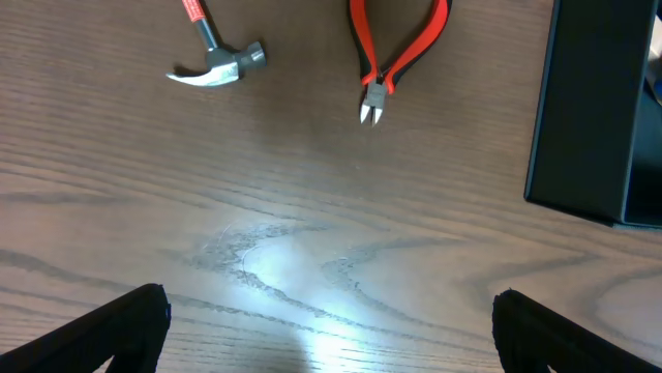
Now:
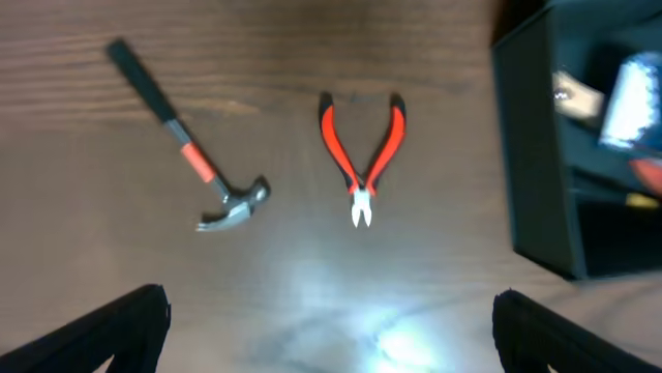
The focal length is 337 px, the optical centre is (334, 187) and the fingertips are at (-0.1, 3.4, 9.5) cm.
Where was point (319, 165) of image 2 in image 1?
[333, 43]
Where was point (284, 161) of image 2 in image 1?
[294, 28]
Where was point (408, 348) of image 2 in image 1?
[383, 286]
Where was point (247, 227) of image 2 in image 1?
[230, 93]
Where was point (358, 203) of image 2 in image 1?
[370, 98]
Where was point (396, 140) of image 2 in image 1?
[433, 32]
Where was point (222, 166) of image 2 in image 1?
[216, 14]
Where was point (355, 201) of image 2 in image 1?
[367, 94]
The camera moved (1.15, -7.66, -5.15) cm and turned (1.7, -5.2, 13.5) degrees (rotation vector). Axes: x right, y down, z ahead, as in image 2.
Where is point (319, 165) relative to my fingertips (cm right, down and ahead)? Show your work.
Match in image 1: (333, 43)
Lens distortion: small
Without the rotation = (333, 43) rotated by (-1.7, 5.2, -13.5) degrees = (331, 55)
Disparity in y = 55 - 165 = -110 px
Pixels from centre = 55 - 187 = -132 px
Depth = (focal length * move down - pixels from centre * move ahead) / disparity = (337 * (-7.66) - (-132) * (-5.15)) / (-110) = (-2581.42 - 679.8) / (-110) = -3261.22 / (-110) = 29.6 cm
Right of the camera = (x - centre x) * depth / focal length = (319 - 334) * 29.6 / 337 = -1.3 cm
Down from the camera = (y - centre y) * depth / focal length = (165 - 187) * 29.6 / 337 = -1.9 cm
From the fingertips = (right, down, depth) - fingertips = (-1.3, -1.9, 29.6) - (-0.1, 3.4, 9.5) = (-1.2, -5.3, 20.1) cm
Between the fingers? no
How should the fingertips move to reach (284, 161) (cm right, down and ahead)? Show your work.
Match in image 1: (294, 28)
Lens distortion: small
Without the rotation = (294, 28) rotated by (-1.7, 5.2, -13.5) degrees = (291, 51)
Disparity in y = 51 - 161 = -110 px
Pixels from centre = 51 - 187 = -136 px
Depth = (focal length * move down - pixels from centre * move ahead) / disparity = (337 * (-7.66) - (-136) * (-5.15)) / (-110) = (-2581.42 - 700.4) / (-110) = -3281.82 / (-110) = 29.8 cm
Right of the camera = (x - centre x) * depth / focal length = (284 - 334) * 29.8 / 337 = -4.4 cm
Down from the camera = (y - centre y) * depth / focal length = (161 - 187) * 29.8 / 337 = -2.3 cm
From the fingertips = (right, down, depth) - fingertips = (-4.4, -2.3, 29.8) - (-0.1, 3.4, 9.5) = (-4.3, -5.7, 20.3) cm
Between the fingers? no
